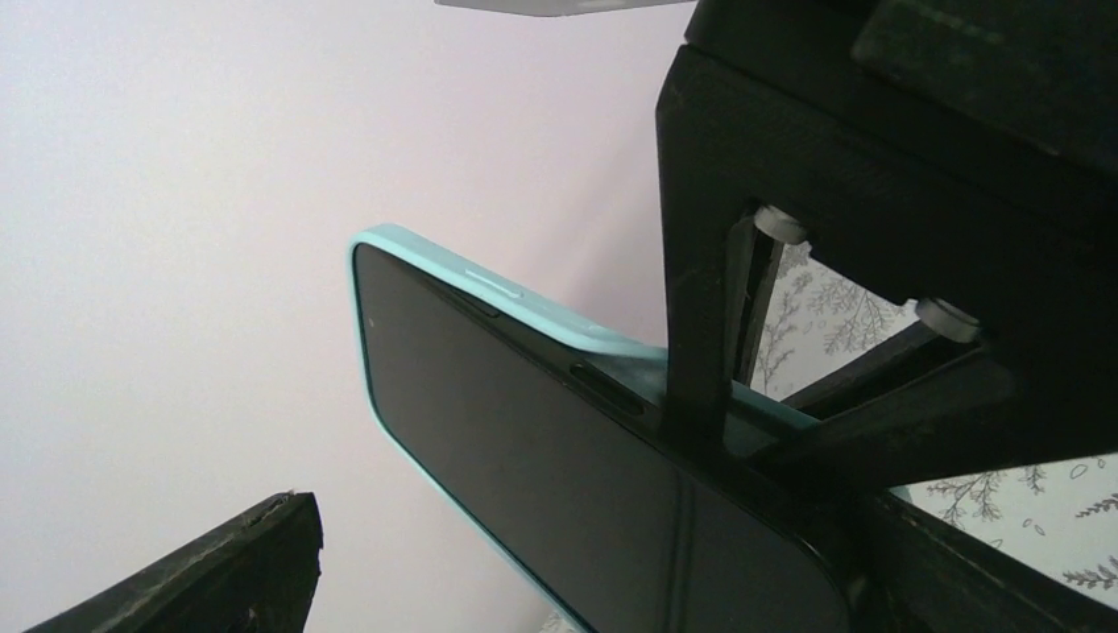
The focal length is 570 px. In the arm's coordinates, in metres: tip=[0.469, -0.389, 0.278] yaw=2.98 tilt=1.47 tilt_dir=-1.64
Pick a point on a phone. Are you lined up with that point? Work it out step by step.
Phone: pixel (642, 546)
Going straight down, the gripper lands at: (661, 582)
Gap right in the image ≈ -0.001 m
Gap up in the image ≈ 0.006 m
Image right, in the arm's axes = (cos(yaw), sin(yaw)) = (cos(2.98), sin(2.98)) = (-0.987, 0.161)
Image up, in the arm's axes = (-sin(yaw), cos(yaw)) = (-0.161, -0.987)
Move = gap right · image right + gap up · image up = -0.001 · (-0.987, 0.161) + 0.006 · (-0.161, -0.987) = (0.000, -0.006) m
Goal = tip + move = (0.469, -0.389) + (0.000, -0.006) = (0.469, -0.395) m
Length of the move = √(0.000² + (-0.006)²) = 0.006 m
Lined up (within 0.02 m)? 0.006 < 0.02, so yes
